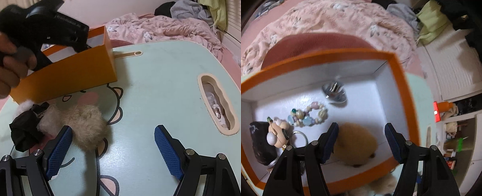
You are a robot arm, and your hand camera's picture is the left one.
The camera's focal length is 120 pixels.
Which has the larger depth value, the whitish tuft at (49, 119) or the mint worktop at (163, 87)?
the mint worktop
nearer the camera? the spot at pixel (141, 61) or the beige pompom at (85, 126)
the beige pompom at (85, 126)
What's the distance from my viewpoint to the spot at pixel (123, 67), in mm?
approximately 227 mm
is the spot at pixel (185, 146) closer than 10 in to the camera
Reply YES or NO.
YES
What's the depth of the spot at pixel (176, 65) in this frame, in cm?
approximately 19.3 cm
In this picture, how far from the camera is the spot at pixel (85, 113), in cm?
approximately 12.8 cm
